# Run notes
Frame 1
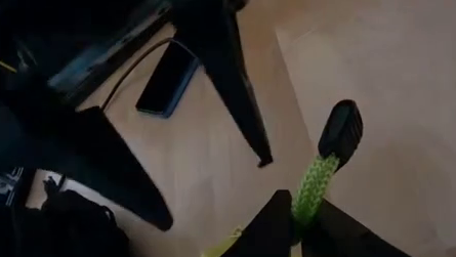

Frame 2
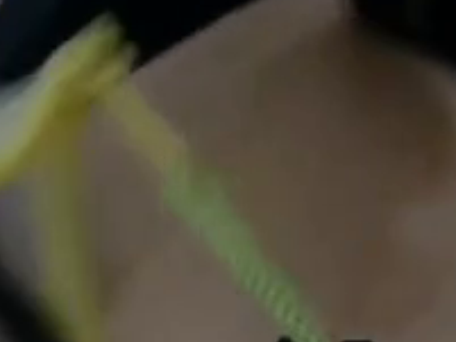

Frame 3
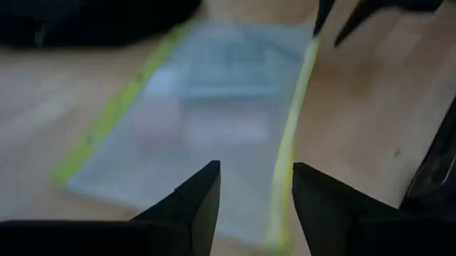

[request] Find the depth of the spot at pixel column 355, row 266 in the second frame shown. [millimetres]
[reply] 190
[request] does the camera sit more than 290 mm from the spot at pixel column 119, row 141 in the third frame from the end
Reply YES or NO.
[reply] NO
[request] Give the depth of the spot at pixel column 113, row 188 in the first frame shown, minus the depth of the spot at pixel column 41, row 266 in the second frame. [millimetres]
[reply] -30
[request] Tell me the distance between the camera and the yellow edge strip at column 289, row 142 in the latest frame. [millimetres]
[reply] 278
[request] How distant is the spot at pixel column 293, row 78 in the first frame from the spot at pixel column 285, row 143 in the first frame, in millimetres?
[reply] 55
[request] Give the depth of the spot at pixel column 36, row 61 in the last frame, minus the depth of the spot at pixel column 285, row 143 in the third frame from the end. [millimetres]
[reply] 137
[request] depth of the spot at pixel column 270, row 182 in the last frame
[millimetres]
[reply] 251
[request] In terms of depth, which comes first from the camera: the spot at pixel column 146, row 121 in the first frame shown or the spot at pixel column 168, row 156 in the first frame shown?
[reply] spot at pixel column 168, row 156 in the first frame shown
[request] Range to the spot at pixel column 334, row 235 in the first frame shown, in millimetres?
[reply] 68
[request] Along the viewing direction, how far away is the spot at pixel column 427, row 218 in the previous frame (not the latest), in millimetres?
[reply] 200
